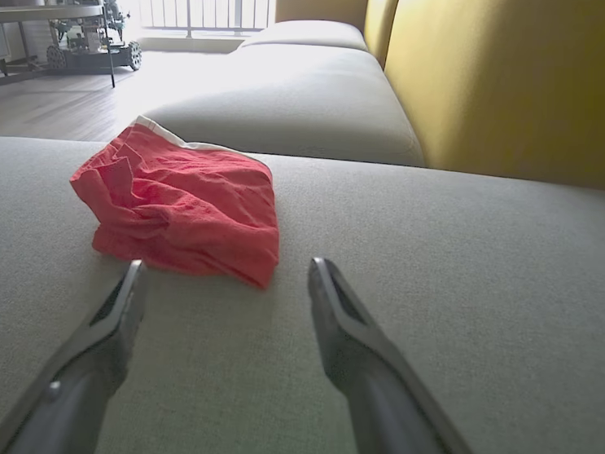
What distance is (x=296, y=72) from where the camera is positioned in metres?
1.081

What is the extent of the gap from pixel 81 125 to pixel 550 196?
6.285 feet

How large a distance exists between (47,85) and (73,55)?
0.448 meters

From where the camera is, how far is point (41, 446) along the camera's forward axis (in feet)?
0.180

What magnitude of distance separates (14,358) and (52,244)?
0.364ft

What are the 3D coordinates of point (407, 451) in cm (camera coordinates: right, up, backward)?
(1.6, -3.5, -6.6)

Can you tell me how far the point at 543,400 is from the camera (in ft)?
0.804

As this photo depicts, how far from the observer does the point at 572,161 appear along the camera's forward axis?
647 mm

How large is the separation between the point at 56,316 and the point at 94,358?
0.215 meters

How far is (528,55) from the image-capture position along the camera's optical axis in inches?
23.73

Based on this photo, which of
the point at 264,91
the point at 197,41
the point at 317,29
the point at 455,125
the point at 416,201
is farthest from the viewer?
the point at 197,41

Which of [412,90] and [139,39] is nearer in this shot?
[412,90]

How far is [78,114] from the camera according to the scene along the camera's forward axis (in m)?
1.925

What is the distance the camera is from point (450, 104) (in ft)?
2.349

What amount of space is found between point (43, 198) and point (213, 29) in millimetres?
4080

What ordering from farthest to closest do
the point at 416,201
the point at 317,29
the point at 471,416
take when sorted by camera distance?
1. the point at 317,29
2. the point at 416,201
3. the point at 471,416

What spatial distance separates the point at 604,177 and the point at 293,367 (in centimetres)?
61.5

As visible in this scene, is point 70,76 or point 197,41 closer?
point 70,76

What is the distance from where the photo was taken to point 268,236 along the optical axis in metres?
0.294

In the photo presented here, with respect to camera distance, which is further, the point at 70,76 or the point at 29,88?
the point at 70,76

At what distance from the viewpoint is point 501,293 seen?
1.030 feet

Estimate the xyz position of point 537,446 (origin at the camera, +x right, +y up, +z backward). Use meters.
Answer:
(0.118, -0.111, -0.223)

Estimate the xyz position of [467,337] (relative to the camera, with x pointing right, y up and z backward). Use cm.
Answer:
(10.2, -7.0, -27.6)
